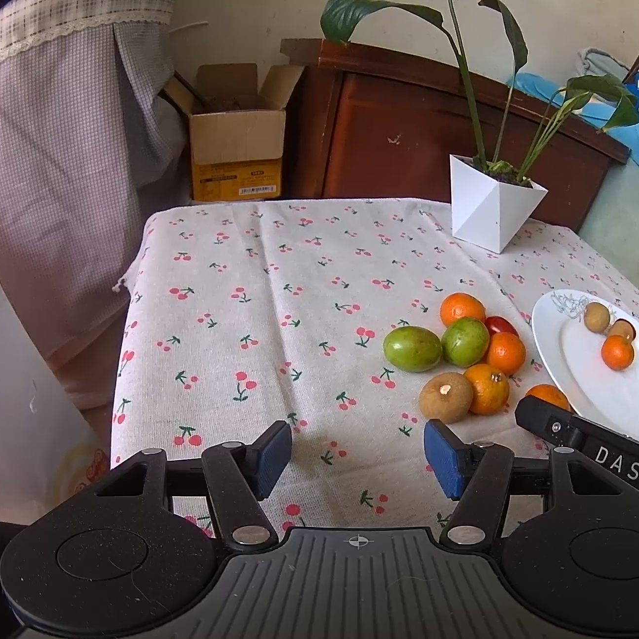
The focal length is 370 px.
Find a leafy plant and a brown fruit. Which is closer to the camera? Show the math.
Leafy plant: at (497, 207), depth ≈ 33.4 cm
Brown fruit: at (446, 397), depth ≈ 18.4 cm
Compare the depths: 18.4 < 33.4
Closer to the camera: brown fruit
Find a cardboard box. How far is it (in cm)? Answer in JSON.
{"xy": [236, 143], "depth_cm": 40.4}
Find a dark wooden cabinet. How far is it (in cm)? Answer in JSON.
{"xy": [408, 133], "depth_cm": 34.6}
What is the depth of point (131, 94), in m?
0.271
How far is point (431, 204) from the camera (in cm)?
41.4
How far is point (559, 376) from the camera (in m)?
0.229
